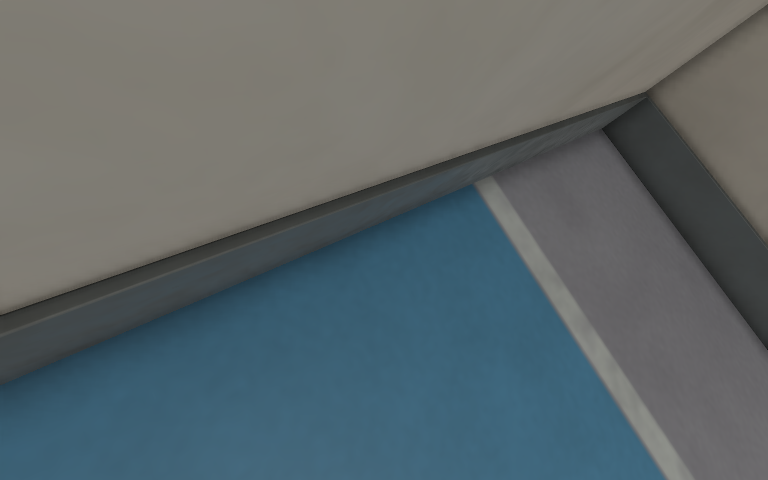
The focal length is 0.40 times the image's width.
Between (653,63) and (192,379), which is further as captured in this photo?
(653,63)

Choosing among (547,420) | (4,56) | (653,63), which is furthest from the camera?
(653,63)

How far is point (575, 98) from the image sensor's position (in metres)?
0.41

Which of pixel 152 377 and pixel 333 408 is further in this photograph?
pixel 333 408

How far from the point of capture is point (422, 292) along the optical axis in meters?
0.40

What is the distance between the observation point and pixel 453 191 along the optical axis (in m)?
0.48

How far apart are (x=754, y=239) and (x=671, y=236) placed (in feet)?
0.39

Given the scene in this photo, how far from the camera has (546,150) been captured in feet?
1.98

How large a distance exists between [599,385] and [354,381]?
35.8 centimetres

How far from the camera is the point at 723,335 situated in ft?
2.04

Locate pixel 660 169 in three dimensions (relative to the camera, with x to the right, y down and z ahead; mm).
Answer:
(591, -151, 694)

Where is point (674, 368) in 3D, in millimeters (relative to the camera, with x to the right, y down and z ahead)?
(473, 209, 528)

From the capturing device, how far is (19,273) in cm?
15.2

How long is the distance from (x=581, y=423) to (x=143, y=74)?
53.7 cm

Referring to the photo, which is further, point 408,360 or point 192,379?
point 408,360

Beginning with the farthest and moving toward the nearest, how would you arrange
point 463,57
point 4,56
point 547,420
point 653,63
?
point 653,63 → point 547,420 → point 463,57 → point 4,56

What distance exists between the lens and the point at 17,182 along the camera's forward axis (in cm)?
10.9

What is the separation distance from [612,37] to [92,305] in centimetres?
44.2

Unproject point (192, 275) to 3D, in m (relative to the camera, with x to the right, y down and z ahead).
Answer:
(-0.138, 0.026, 0.235)

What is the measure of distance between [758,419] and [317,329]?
0.79m

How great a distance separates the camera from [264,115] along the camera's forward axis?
5.63 inches

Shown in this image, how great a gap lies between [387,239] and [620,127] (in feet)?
2.16

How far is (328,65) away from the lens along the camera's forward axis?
136 mm
